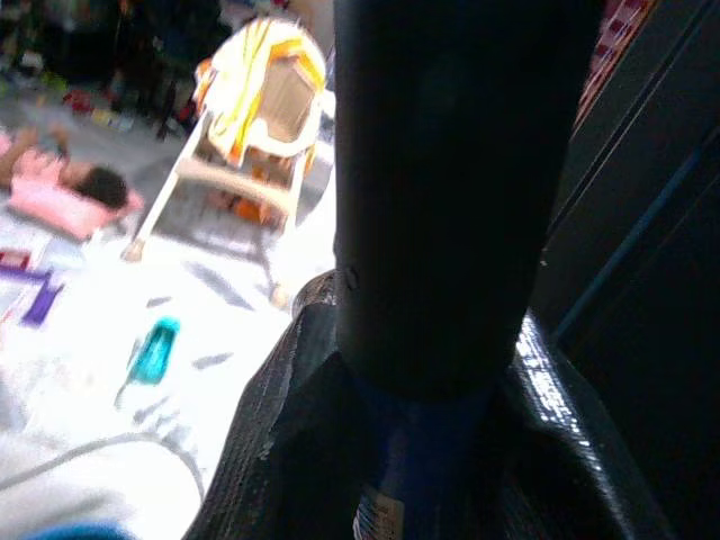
how far away is the blue handle at x=416, y=474 from the camera in this shot
(a) 9.5cm
(b) 6.5cm
b

Given the spot at pixel x=48, y=404 and the spot at pixel x=365, y=408, return the one closer to the camera.
(a) the spot at pixel x=365, y=408
(b) the spot at pixel x=48, y=404
a

The spot at pixel x=101, y=388 is how far from the camera?
(a) 57.4cm
(b) 190.1cm
(c) 104.5cm
(d) 346.0cm
c

From the camera's point of view, which is nearer: the spot at pixel x=492, y=381 or the spot at pixel x=72, y=307?
(a) the spot at pixel x=492, y=381
(b) the spot at pixel x=72, y=307
a

